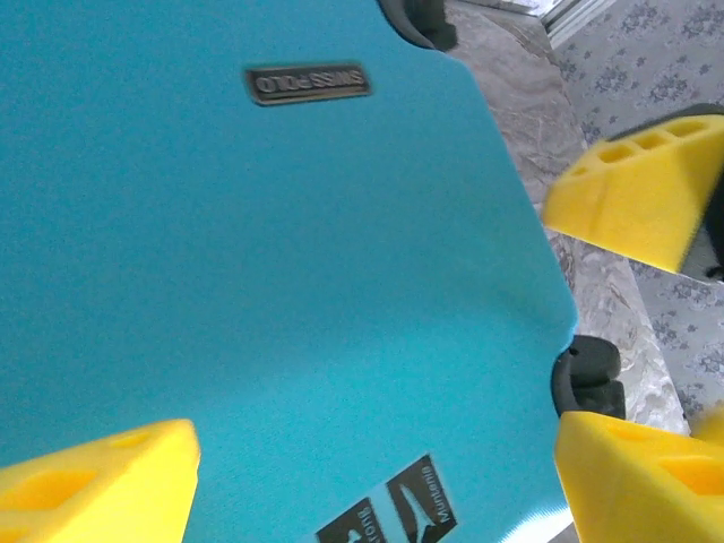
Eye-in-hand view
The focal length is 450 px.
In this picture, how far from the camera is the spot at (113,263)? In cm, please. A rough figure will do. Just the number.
12
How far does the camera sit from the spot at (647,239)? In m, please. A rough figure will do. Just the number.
0.16
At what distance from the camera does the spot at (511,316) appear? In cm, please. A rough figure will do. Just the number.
19
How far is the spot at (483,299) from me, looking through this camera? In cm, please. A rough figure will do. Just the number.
19
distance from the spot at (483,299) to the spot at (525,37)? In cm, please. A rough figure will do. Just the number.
62
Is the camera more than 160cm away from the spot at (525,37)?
No.
